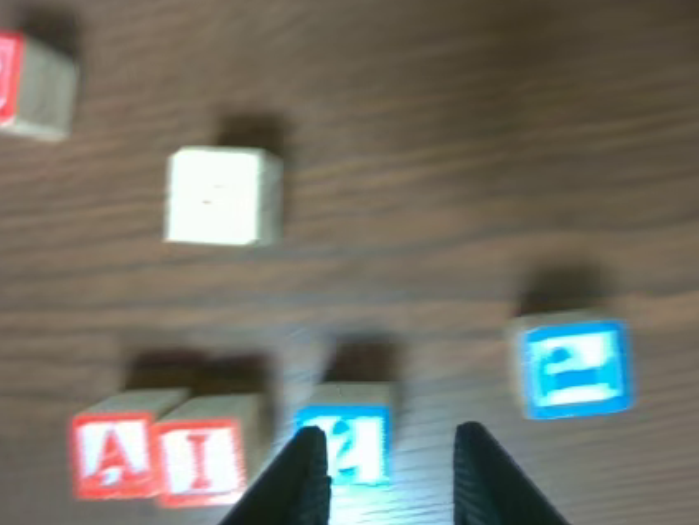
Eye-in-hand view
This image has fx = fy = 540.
Prompt: The surface at x=84, y=472 and the surface at x=302, y=121: distance? Roughly is fine.
Response: It comes to 150 mm.

Prompt: Which of the two, the surface at x=615, y=408 or the surface at x=286, y=96, is further from the camera?
Response: the surface at x=286, y=96

Prompt: Depth of the surface at x=388, y=261 from the viewer? Roughly is fine.
Response: Close to 207 mm.

Prompt: In this picture, how far from the camera is the surface at x=355, y=476? Roughly is fine.
Response: Its depth is about 180 mm.

Prompt: What's the camera's distance to the surface at x=609, y=98? Roughly is fine.
Response: Maybe 193 mm.

Prompt: How far is the surface at x=615, y=408 to the surface at x=609, y=98? Roughly is fine.
Response: roughly 112 mm

Prompt: Tell me the distance between the camera and the surface at x=302, y=121. Roughly is fine.
Response: Maybe 210 mm.

Prompt: Could you check if the surface at x=84, y=472 is closer to the camera than 82 mm?
Response: no

